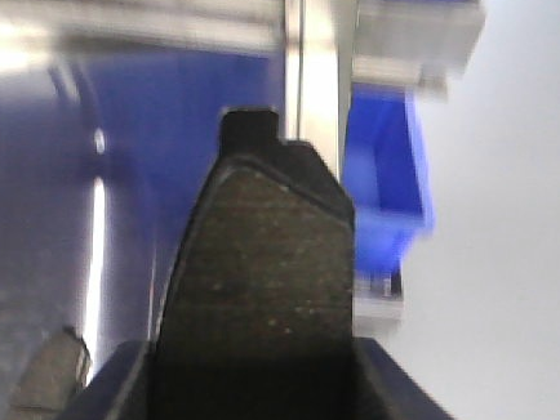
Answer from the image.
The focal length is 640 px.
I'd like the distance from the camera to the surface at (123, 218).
471 mm
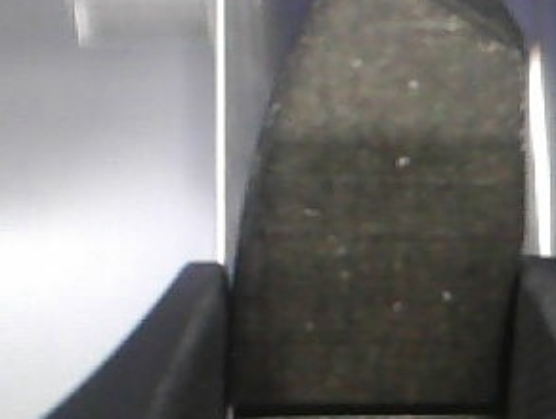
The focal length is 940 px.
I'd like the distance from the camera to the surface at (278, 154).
111 mm
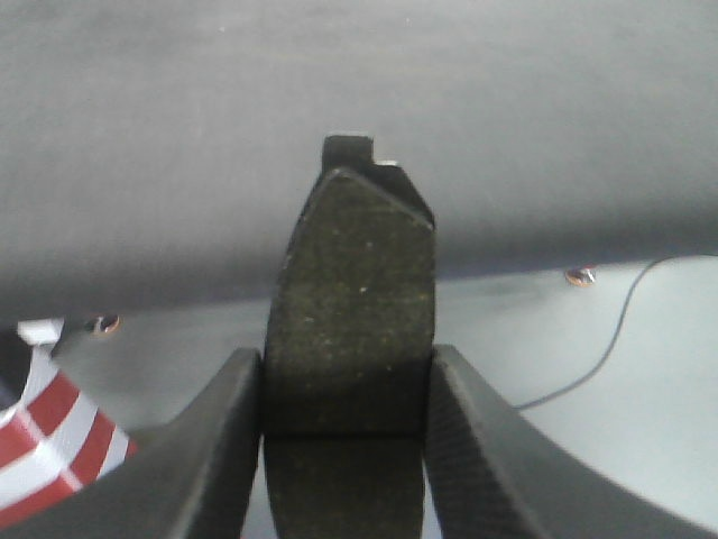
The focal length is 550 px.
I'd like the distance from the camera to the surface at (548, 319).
1480 mm
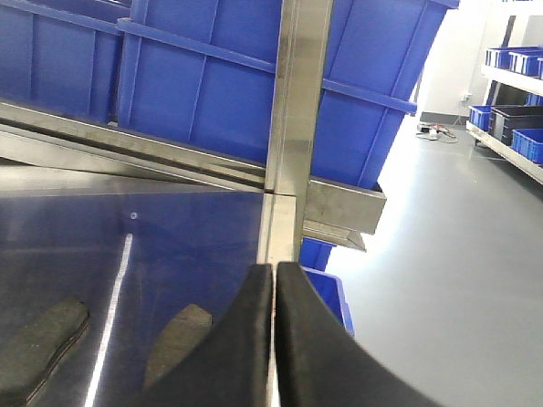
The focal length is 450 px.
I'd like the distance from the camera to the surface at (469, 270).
2226 mm
